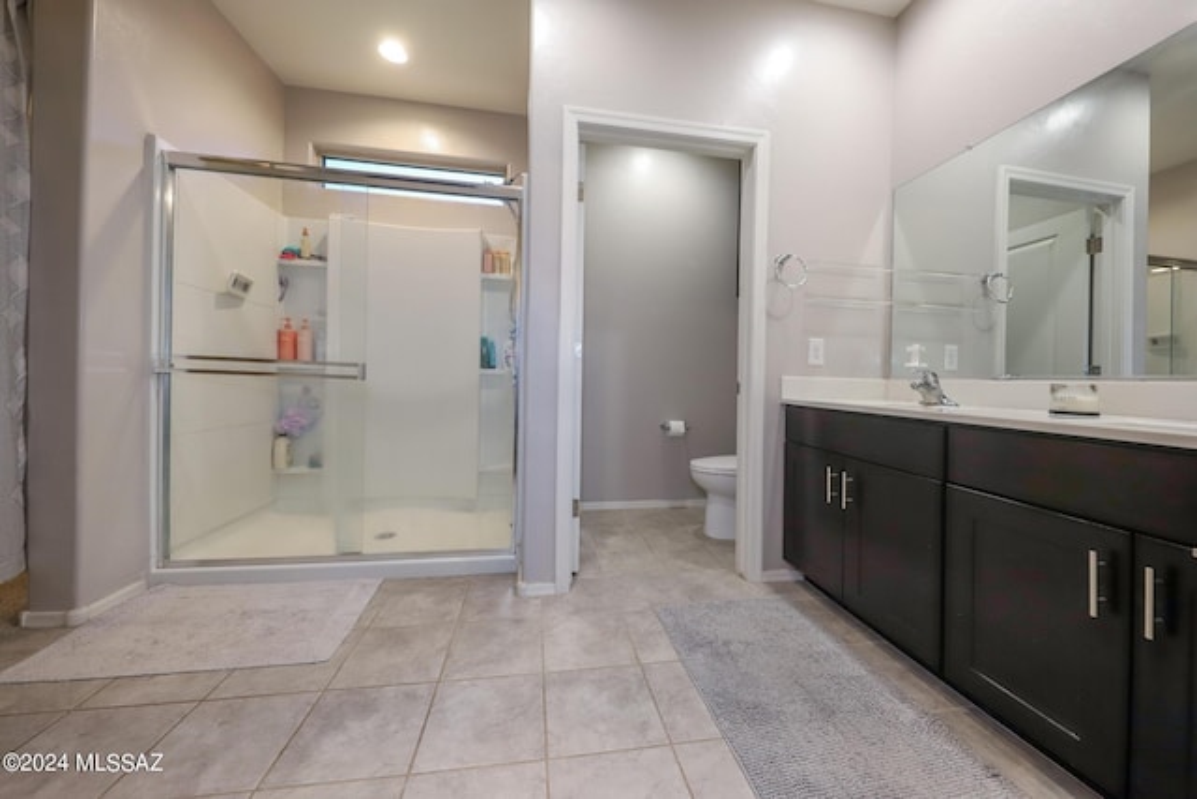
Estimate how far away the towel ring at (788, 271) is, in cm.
198.4
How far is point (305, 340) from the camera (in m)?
2.24
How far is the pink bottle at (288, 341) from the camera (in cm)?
223.2
